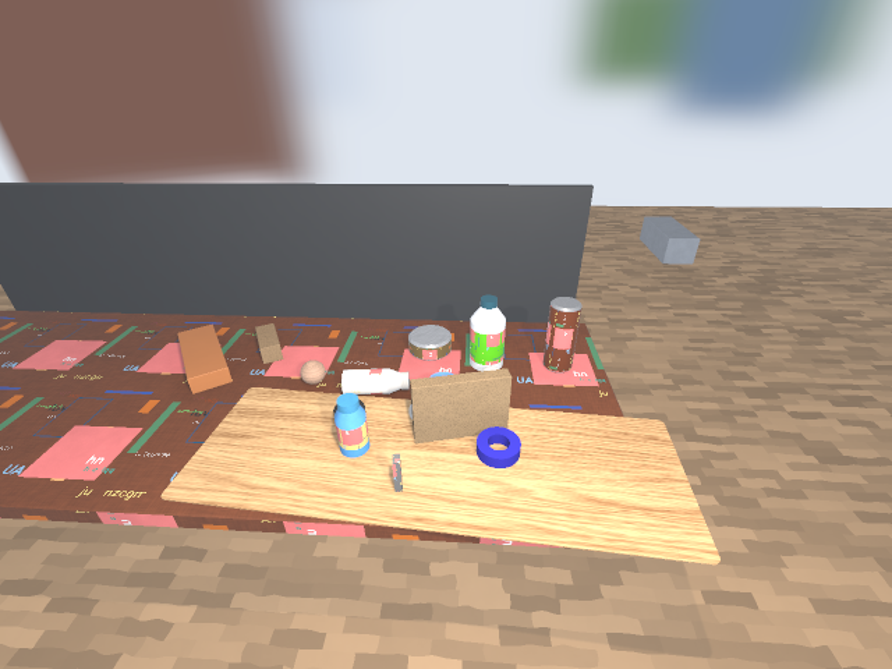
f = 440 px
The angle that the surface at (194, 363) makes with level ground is 0°.
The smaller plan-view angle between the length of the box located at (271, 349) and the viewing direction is 25°.
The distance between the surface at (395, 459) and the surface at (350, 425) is 0.087 m.
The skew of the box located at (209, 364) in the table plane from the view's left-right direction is 58°.
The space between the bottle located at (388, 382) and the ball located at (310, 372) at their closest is 0.041 m.
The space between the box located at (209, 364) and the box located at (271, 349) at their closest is 0.061 m.
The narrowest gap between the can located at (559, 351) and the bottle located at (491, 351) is 0.074 m.
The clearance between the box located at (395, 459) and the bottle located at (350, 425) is 0.073 m.
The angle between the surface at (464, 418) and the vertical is 0°.
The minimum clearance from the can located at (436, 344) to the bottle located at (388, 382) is 0.078 m.
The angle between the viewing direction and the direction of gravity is 59°.
